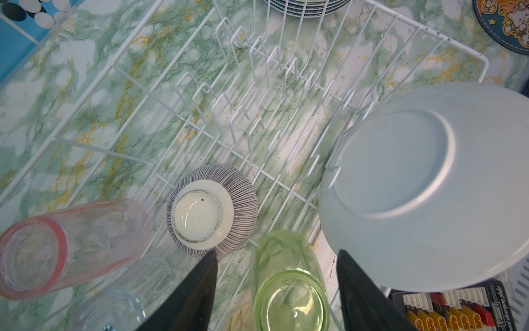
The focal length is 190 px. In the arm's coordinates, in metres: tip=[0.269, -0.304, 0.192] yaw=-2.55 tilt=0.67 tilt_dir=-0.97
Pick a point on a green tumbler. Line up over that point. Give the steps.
Green tumbler: pixel (286, 274)
Spot straight below the gripper: (275, 218)
Gap right in the picture ≈ 0.009 m
Gap up in the picture ≈ -0.030 m
Picture right, in the arm's axes = (cos(yaw), sin(yaw)) = (cos(-2.55), sin(-2.55)) = (-0.830, -0.558)
Picture up, in the arm's axes = (-sin(yaw), cos(yaw)) = (0.558, -0.830)
Move = gap right · picture right + gap up · picture up = 0.009 · (-0.830, -0.558) + (-0.030) · (0.558, -0.830) = (-0.024, 0.020) m
Goal = tip + move = (0.269, -0.304) + (-0.024, 0.020) = (0.245, -0.284) m
Distance to move = √((-0.024)² + 0.020²) = 0.031 m
Lined up to begin with (within 0.02 m)? 0.031 ≥ 0.02, so no
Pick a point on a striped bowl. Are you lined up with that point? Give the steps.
Striped bowl: pixel (211, 206)
Spot straight below the gripper: (275, 218)
Gap right in the picture ≈ -0.067 m
Gap up in the picture ≈ 0.020 m
Picture right, in the arm's axes = (cos(yaw), sin(yaw)) = (cos(-2.55), sin(-2.55)) = (-0.830, -0.558)
Picture up, in the arm's axes = (-sin(yaw), cos(yaw)) = (0.558, -0.830)
Move = gap right · picture right + gap up · picture up = -0.067 · (-0.830, -0.558) + 0.020 · (0.558, -0.830) = (0.067, 0.021) m
Goal = tip + move = (0.269, -0.304) + (0.067, 0.021) = (0.336, -0.283) m
Distance to move = √(0.067² + 0.021²) = 0.070 m
Lined up (within 0.02 m)? 0.070 ≥ 0.02, so no
